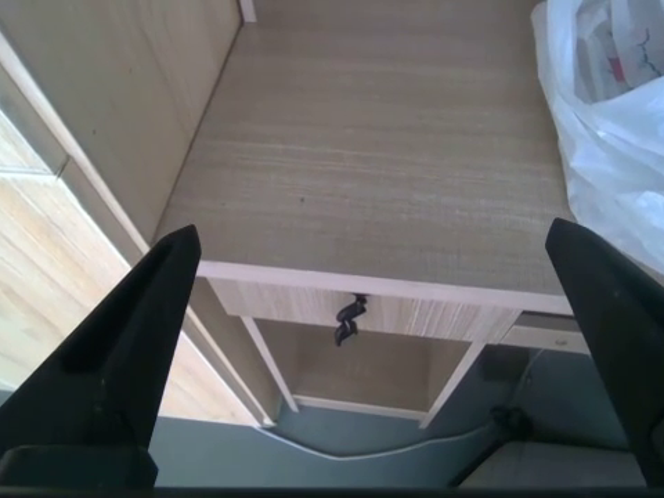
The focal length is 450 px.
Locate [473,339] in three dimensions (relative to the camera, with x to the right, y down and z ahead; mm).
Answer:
(142, 92, 453)

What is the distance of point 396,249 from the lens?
1.155ft

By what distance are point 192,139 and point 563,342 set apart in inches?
15.93

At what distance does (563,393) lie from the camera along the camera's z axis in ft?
3.083

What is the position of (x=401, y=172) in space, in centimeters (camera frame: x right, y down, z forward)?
(6.0, -6.6, 39.5)

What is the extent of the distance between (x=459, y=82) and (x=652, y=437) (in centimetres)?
42.9

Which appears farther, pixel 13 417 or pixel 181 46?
pixel 181 46

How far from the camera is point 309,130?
425 mm

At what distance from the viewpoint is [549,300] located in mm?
334

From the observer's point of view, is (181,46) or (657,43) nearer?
(181,46)

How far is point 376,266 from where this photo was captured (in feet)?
1.128

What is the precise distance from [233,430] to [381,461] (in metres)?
0.311

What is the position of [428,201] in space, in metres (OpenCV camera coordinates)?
(0.079, -0.039, 0.376)

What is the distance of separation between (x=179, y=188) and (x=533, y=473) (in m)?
0.862

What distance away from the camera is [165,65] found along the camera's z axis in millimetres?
358

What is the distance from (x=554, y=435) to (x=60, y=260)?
0.936 m

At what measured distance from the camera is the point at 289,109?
44.0 centimetres

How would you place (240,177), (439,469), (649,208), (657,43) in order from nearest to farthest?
(649,208) < (240,177) < (657,43) < (439,469)

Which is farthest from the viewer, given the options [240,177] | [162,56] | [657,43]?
[657,43]

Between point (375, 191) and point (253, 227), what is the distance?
10.6 cm

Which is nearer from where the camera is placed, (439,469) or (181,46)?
(181,46)

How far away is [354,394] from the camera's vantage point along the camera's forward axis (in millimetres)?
849

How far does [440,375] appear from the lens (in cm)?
70.9
